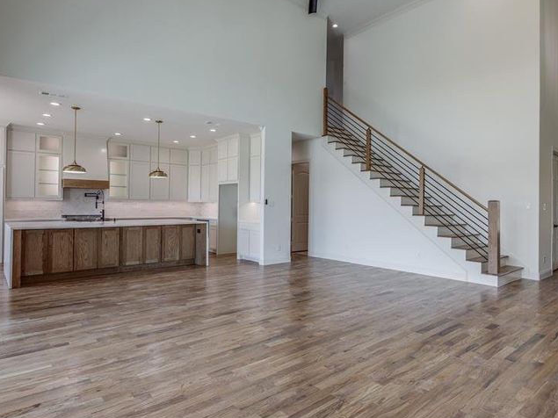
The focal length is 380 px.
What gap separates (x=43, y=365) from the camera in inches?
116

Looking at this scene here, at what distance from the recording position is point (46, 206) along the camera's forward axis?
891 cm

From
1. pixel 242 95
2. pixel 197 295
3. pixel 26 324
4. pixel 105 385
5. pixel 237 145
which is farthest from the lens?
pixel 237 145

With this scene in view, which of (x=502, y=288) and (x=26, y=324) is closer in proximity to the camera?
(x=26, y=324)

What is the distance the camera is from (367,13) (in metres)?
8.58

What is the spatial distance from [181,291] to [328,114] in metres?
5.49

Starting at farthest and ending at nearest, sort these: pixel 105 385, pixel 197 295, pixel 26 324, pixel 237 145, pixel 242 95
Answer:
pixel 237 145
pixel 242 95
pixel 197 295
pixel 26 324
pixel 105 385

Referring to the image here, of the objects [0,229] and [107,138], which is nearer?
[0,229]

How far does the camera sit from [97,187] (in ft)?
29.8

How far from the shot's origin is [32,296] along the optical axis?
16.6 ft

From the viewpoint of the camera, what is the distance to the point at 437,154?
7.61 metres

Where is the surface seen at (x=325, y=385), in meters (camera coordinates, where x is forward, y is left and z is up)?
(2.59, -0.32, -1.20)

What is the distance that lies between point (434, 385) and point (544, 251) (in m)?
5.17

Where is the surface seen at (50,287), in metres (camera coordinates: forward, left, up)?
(5.56, 3.28, -1.12)

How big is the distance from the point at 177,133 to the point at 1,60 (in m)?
4.02

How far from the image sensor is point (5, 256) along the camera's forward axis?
630cm

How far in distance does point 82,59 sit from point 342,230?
5.62m

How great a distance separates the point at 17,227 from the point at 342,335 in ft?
16.9

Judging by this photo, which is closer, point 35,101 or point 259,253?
point 35,101

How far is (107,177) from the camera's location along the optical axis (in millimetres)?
9387

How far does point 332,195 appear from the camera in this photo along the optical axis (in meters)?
8.30

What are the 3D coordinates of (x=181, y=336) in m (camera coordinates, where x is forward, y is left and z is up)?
(3.55, 0.90, -1.18)

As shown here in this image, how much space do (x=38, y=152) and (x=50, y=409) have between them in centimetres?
766
